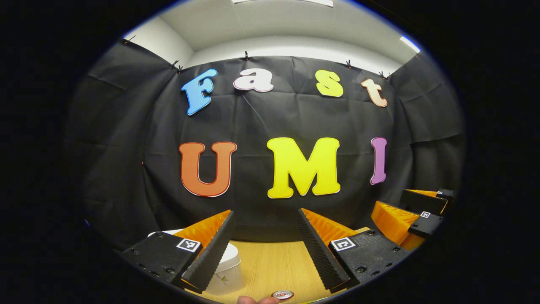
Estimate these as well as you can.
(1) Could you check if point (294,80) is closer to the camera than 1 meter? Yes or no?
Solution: Yes.
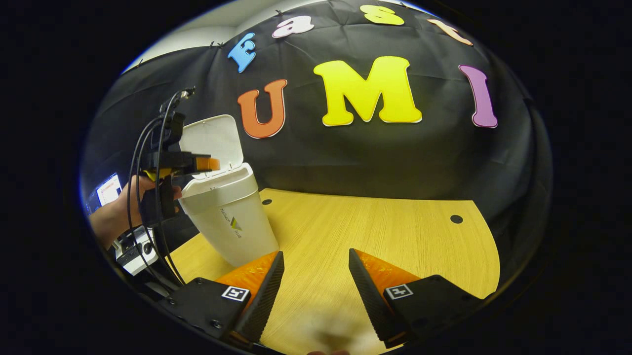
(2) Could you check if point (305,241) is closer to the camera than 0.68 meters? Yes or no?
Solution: Yes.
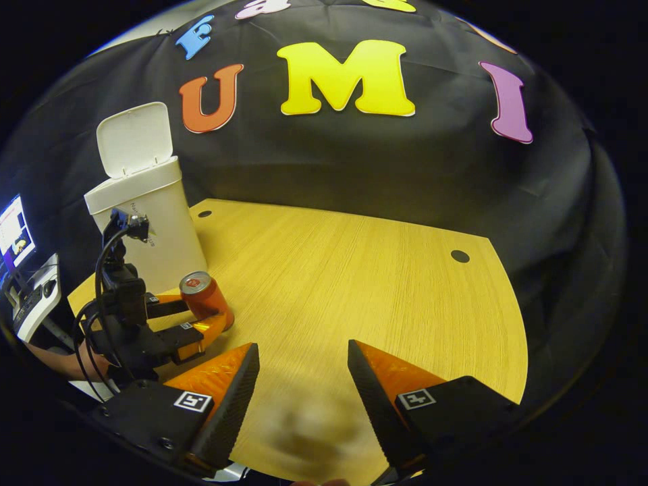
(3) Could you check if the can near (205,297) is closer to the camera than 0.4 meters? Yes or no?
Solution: Yes.
